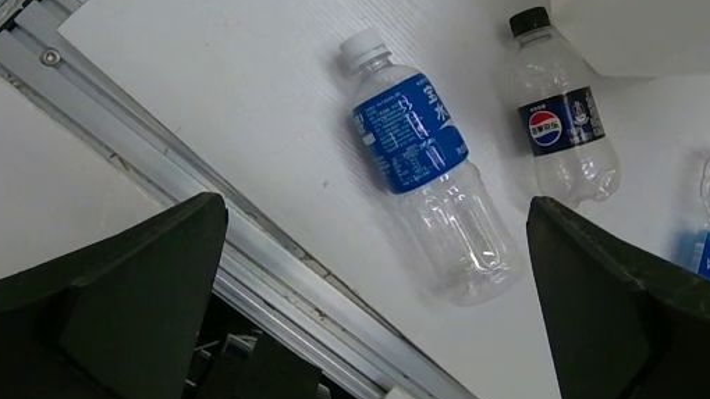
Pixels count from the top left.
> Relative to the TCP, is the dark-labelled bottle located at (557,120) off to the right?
yes
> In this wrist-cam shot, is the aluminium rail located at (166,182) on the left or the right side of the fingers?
left
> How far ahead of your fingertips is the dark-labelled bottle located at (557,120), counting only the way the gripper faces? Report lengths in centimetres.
19.0 centimeters
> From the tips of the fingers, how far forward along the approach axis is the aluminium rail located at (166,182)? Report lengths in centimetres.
14.8 centimeters
